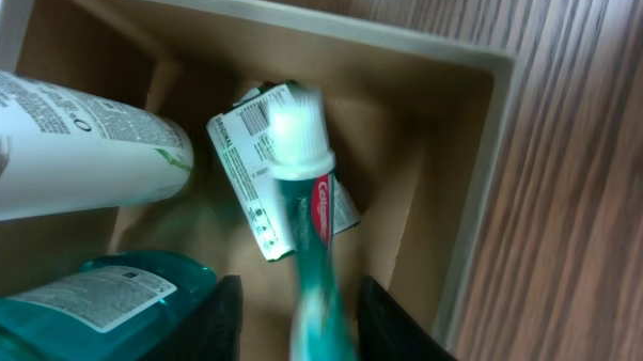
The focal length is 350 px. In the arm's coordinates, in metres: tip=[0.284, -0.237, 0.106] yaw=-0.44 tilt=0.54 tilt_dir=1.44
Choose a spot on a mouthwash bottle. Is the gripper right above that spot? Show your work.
Mouthwash bottle: at (95, 317)
Going straight down, the gripper lands at: (333, 236)
Error right in the image ≈ -0.081 m
Error up in the image ≈ -0.022 m
Image right, in the arm's axes = (cos(yaw), sin(yaw)) = (cos(-0.44), sin(-0.44)) = (0.905, -0.426)
Image up, in the arm's axes = (-sin(yaw), cos(yaw)) = (0.426, 0.905)
Move = error right * image right + error up * image up = -0.081 * (0.905, -0.426) + (-0.022) * (0.426, 0.905) = (-0.083, 0.015) m
Target = tip + move = (0.284, -0.237) + (-0.083, 0.015) = (0.201, -0.222) m
Distance to move = sqrt((-0.083)^2 + 0.015^2) = 0.084 m
Lined up (within 0.02 m)? 0.084 >= 0.02, so no
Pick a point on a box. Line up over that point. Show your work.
Box: at (162, 46)
Going straight down, the gripper lands at: (333, 236)
Error right in the image ≈ -0.092 m
Error up in the image ≈ 0.106 m
Image right, in the arm's axes = (cos(yaw), sin(yaw)) = (cos(-0.44), sin(-0.44)) = (0.905, -0.426)
Image up, in the arm's axes = (-sin(yaw), cos(yaw)) = (0.426, 0.905)
Move = error right * image right + error up * image up = -0.092 * (0.905, -0.426) + 0.106 * (0.426, 0.905) = (-0.038, 0.135) m
Target = tip + move = (0.284, -0.237) + (-0.038, 0.135) = (0.246, -0.102) m
Distance to move = sqrt((-0.038)^2 + 0.135^2) = 0.140 m
Already lined up (within 0.02 m)? 0.140 >= 0.02, so no
